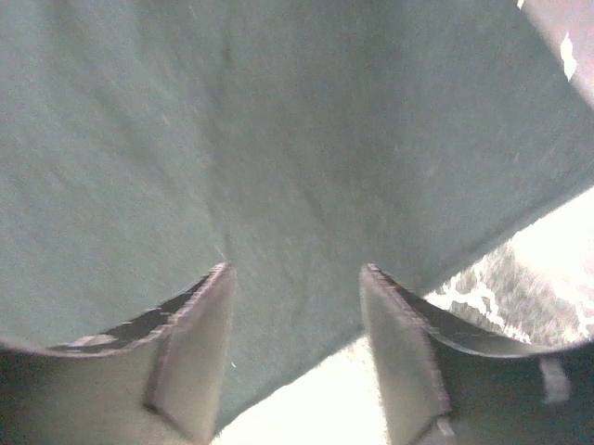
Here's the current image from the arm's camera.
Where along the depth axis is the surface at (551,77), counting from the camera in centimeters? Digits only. 20.1
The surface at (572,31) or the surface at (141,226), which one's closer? surface at (572,31)
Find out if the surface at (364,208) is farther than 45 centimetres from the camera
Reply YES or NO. NO.
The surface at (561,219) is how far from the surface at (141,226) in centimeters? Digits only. 27.9
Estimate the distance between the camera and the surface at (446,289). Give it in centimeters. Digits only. 24.8
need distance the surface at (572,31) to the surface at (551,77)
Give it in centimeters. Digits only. 2.3
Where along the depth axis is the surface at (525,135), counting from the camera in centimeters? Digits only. 21.2
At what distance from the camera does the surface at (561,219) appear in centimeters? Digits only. 22.4
